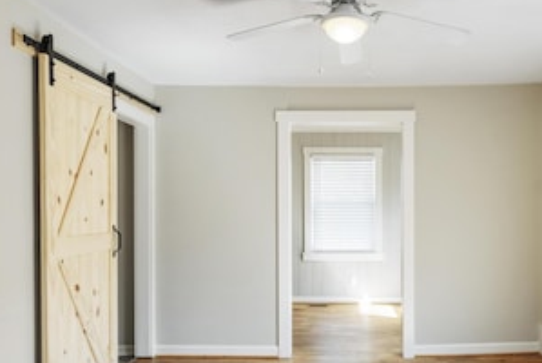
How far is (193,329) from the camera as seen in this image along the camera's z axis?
473 cm

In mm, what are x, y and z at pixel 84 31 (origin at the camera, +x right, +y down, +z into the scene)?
(-1215, -985, 3621)

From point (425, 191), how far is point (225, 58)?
214 centimetres

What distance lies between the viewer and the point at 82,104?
3573 millimetres

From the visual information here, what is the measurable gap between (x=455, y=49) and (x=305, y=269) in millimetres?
4622

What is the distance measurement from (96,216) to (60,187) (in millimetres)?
516

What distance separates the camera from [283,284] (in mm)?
4606

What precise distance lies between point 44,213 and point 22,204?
14 centimetres

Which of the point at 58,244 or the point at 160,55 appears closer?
the point at 58,244

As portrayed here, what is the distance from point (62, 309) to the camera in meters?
3.24

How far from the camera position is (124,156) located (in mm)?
5060

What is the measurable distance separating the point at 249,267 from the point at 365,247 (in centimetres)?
312

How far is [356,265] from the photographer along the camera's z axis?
735 centimetres

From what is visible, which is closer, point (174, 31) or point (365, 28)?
point (365, 28)

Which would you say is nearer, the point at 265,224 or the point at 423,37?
the point at 423,37

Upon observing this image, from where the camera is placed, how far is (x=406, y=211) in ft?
14.9

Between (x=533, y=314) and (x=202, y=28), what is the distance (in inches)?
150

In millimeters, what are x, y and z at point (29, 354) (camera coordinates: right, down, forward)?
(-1349, 1002, 2976)

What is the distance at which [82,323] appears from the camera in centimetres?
348

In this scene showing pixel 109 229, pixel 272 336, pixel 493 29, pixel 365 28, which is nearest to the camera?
pixel 365 28

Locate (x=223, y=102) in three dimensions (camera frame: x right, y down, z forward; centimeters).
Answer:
(-40, -72, 484)

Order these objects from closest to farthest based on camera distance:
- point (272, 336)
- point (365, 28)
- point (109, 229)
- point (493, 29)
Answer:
point (365, 28)
point (493, 29)
point (109, 229)
point (272, 336)

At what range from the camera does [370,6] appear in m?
2.70
